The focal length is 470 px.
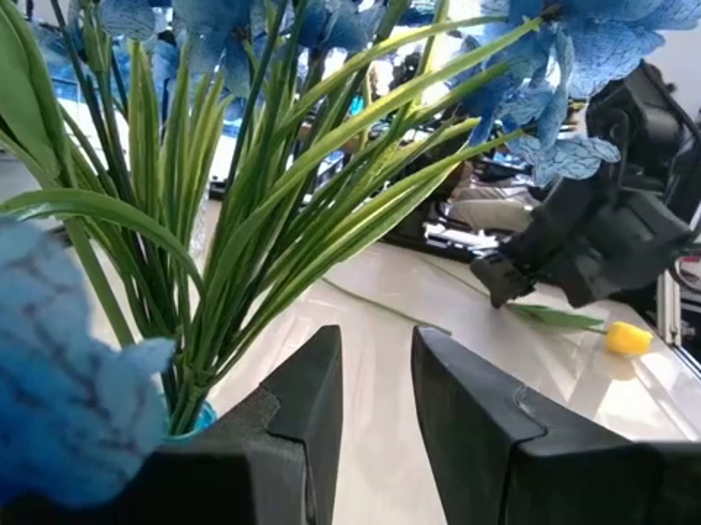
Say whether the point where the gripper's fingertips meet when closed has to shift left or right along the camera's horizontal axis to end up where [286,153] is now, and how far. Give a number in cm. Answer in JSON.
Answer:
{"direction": "left", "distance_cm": 2.4}

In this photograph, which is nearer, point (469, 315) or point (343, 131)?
point (343, 131)

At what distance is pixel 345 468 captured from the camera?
32.3 centimetres

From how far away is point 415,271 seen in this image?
68.5cm

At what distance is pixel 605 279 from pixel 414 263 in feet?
0.966

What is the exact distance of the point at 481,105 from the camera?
137mm

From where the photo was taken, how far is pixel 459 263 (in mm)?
756

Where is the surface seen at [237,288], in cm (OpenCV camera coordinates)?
(-3.5, 0.8, 14.3)

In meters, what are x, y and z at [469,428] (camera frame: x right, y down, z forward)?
(0.018, 0.025, 0.072)

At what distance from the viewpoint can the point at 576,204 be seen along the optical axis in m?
0.486

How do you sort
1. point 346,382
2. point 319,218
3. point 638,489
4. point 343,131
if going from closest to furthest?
point 638,489 < point 343,131 < point 319,218 < point 346,382

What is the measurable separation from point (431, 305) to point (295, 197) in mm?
477

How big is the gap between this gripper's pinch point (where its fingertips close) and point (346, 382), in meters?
0.316

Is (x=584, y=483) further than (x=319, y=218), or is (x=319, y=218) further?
(x=319, y=218)

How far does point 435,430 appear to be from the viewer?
0.088 metres

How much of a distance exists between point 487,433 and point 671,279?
0.739 meters

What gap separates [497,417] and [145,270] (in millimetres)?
109

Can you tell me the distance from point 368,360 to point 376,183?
33.1cm

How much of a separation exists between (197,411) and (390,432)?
239 millimetres

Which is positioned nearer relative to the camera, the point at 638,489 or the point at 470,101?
the point at 638,489

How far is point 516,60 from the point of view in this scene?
123 millimetres

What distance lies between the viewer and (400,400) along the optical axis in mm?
409

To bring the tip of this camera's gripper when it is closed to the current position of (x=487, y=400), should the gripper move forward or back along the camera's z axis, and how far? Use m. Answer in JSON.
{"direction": "back", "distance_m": 0.039}

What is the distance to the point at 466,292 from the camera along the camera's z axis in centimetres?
65.3

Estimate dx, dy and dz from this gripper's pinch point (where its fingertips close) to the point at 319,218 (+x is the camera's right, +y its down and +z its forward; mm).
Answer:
(-16, -34, 35)

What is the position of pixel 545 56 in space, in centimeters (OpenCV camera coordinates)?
(5.0, -5.3, 12.2)

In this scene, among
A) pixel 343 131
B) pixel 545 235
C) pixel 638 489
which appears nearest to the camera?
pixel 638 489
